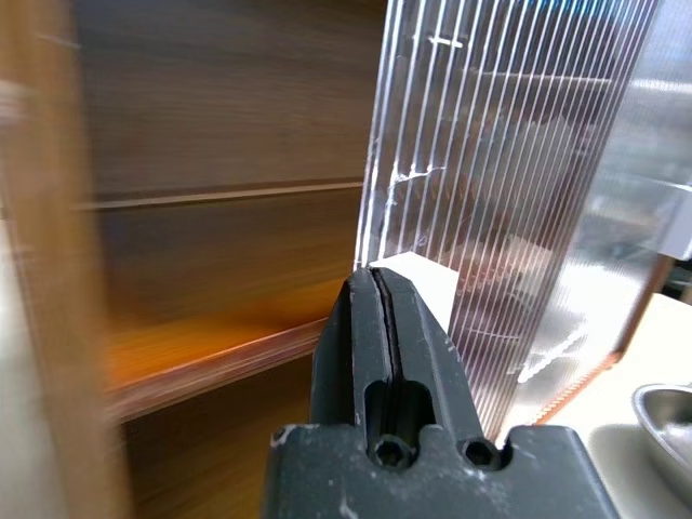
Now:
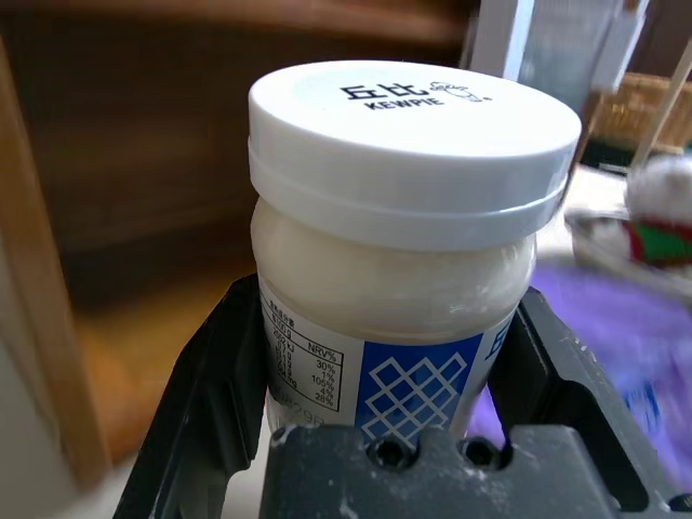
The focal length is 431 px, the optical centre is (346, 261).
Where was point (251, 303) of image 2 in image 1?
on the gripper
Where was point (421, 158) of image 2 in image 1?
out of view
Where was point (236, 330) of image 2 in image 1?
on the gripper
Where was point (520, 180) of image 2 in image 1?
out of view
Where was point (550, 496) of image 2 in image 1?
on the gripper
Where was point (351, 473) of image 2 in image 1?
on the gripper
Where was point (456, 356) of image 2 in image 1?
out of view
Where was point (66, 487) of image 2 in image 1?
out of view
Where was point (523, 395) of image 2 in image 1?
on the gripper
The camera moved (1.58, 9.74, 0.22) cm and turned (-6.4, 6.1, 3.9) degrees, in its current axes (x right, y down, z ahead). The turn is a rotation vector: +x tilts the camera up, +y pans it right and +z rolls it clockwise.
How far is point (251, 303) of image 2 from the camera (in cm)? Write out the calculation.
Same point in image 1: it moves with the camera, so can't triangulate
Depth by eye: about 8.4 cm
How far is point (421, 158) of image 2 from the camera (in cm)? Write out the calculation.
Same point in image 1: out of view, so can't triangulate
Depth by eye: about 5.2 cm
